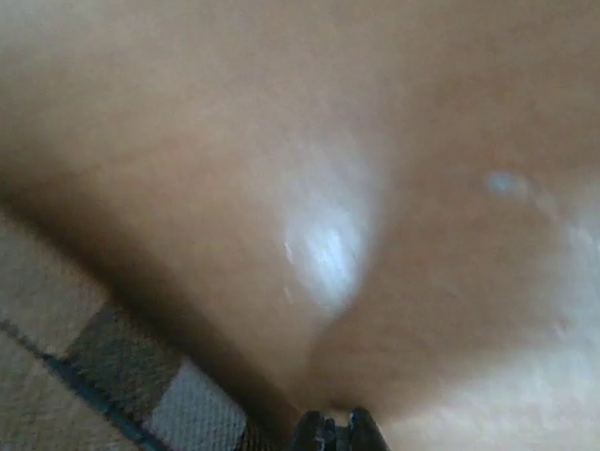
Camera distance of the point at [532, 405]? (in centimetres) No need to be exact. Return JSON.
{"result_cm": 8}

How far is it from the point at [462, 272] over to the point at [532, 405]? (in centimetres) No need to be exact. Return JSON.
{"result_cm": 3}

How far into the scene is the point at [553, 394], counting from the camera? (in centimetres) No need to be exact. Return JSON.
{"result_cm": 7}

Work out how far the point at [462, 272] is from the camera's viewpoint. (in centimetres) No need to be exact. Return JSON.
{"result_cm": 7}

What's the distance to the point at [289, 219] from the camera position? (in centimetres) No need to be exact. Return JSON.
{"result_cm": 7}

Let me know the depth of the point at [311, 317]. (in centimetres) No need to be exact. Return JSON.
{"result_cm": 8}

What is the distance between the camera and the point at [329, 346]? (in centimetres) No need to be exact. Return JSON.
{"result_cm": 9}

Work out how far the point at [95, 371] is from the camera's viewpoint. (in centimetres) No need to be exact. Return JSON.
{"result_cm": 9}

